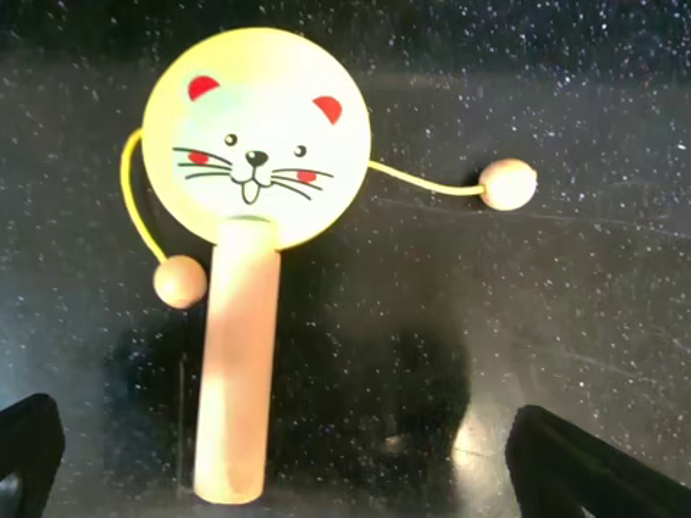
1. In your own frame, how far and which ways do you need to move to touch the rattle at (x=246, y=216)?
To get to the rattle at (x=246, y=216): 0.3 in to the left, 1.5 in up and 0.6 in forward.
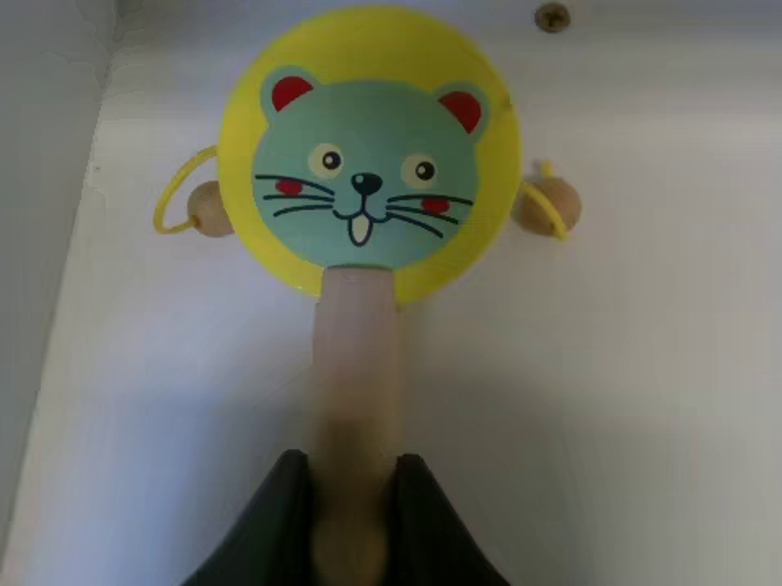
2. In your own frame, how far and which ways do you need to move to touch the rattle drum at (x=362, y=155)?
To get to the rattle drum at (x=362, y=155): 0.1 in to the right, 2.1 in up and 0.8 in forward.
